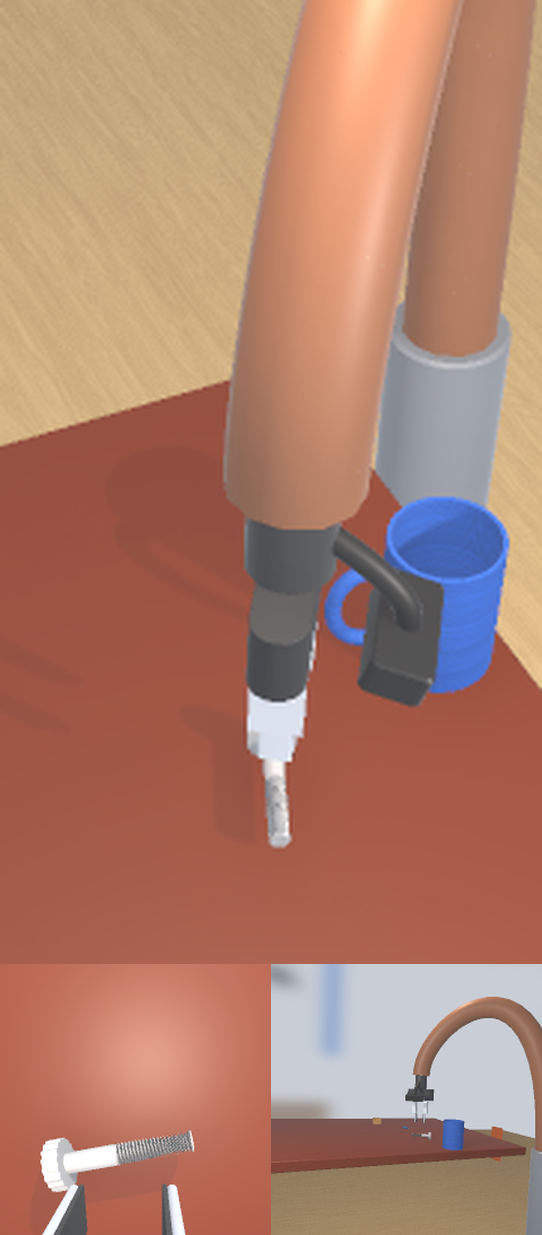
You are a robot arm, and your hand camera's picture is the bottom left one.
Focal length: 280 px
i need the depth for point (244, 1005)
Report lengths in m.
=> 0.147 m.
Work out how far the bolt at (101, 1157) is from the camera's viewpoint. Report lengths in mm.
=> Somewhere near 146 mm.
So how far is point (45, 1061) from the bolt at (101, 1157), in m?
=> Around 0.061 m.
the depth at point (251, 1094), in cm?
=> 15.5 cm, roughly.
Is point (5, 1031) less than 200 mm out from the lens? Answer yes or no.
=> Yes
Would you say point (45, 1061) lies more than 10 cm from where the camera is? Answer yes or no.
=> Yes
